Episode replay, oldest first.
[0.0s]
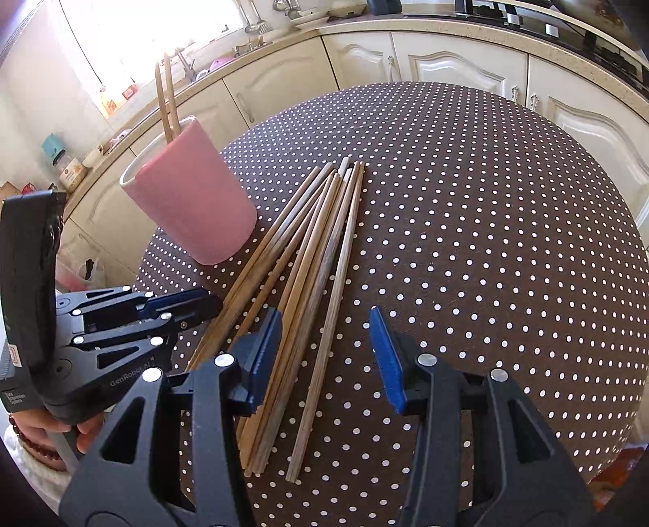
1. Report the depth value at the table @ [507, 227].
13.9 cm.
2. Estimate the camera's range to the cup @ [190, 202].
About 16.1 cm from the camera.
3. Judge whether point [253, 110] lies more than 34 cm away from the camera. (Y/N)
Y
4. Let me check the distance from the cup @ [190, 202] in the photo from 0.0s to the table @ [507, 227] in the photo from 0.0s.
Approximately 22.6 cm.
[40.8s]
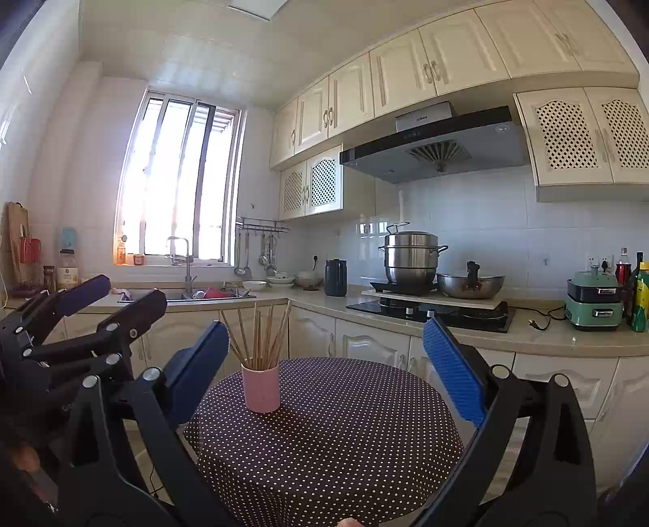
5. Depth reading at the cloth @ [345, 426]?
Its depth is about 41.0 cm.
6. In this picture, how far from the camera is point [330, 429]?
40.1 cm, roughly.
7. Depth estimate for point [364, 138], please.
Roughly 142.4 cm.
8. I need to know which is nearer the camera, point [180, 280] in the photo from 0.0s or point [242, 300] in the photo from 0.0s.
Point [242, 300] in the photo from 0.0s is nearer.
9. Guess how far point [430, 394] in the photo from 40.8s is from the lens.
Somewhere near 51.0 cm.
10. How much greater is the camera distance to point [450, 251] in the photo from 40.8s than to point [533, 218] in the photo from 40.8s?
Estimated 37.7 cm.
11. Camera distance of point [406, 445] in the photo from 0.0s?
9.2 cm.
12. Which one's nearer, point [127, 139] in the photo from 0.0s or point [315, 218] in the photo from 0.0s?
Point [315, 218] in the photo from 0.0s, it seems.
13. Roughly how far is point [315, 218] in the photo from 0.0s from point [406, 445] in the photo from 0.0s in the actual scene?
Approximately 16.4 cm.
